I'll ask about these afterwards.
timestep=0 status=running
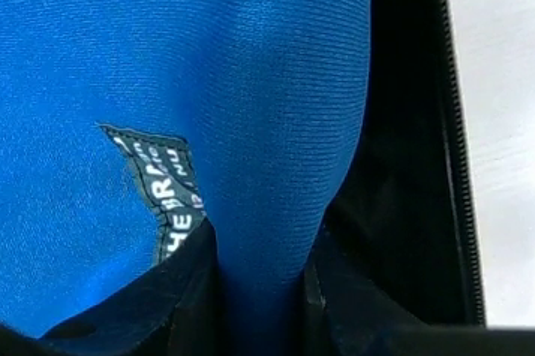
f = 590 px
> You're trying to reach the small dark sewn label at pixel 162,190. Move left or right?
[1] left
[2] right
[1]
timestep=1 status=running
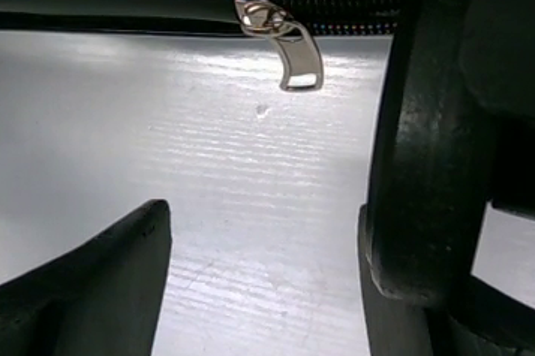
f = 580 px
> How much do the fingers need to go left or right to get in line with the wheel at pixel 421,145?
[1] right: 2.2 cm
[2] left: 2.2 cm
[1]
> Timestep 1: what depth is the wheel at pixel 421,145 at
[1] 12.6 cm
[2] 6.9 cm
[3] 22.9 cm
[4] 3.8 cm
[2]
